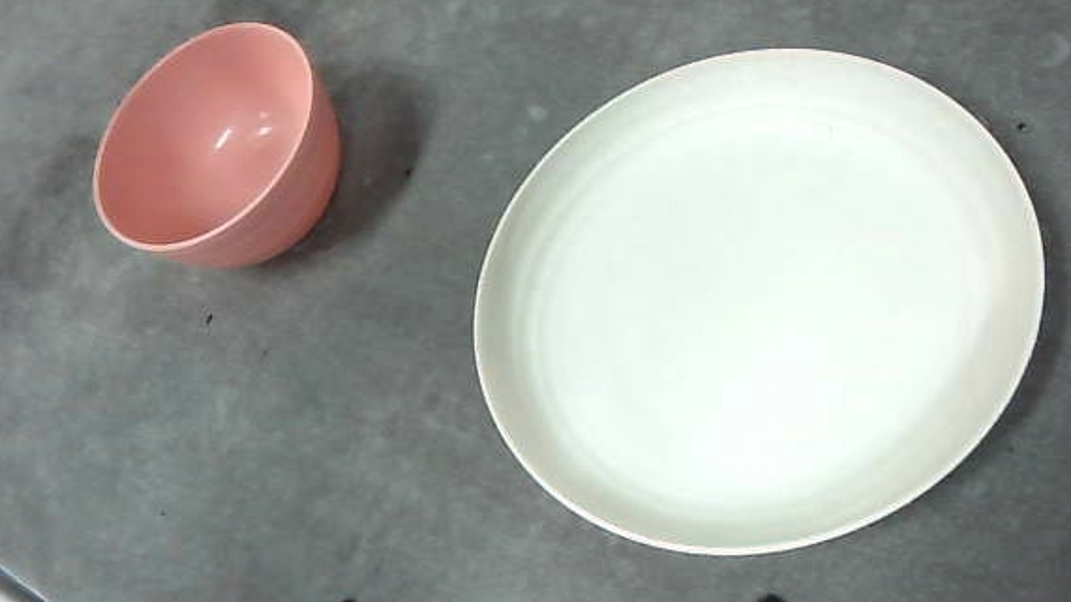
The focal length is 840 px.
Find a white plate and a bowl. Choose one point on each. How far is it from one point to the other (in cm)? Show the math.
White plate: pixel (760, 295), depth ≈ 32.3 cm
Bowl: pixel (214, 141), depth ≈ 42.5 cm
Gap across the image ≈ 26.5 cm
Depth gap = 42.5 - 32.3 = 10.2 cm
Distance = sqrt(gap across the image^2 + depth gap^2) = sqrt(26.5^2 + 10.2^2) = 28.4 cm
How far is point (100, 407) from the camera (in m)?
0.42
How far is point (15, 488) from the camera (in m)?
0.42
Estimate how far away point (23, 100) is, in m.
0.52
